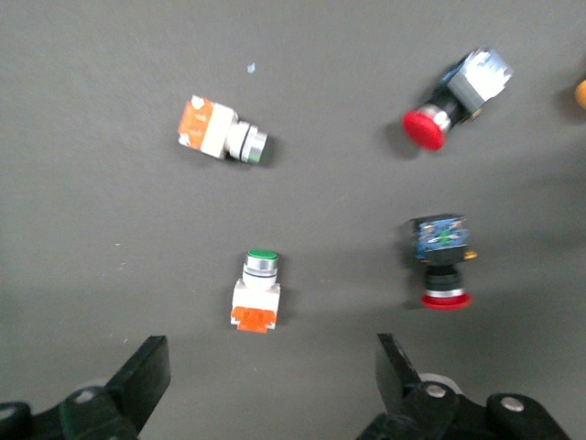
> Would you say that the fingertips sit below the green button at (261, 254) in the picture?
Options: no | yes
yes
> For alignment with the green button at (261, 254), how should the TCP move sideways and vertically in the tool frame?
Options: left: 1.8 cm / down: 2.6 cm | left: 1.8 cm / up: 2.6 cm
left: 1.8 cm / up: 2.6 cm
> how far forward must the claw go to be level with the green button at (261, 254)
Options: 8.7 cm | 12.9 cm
12.9 cm
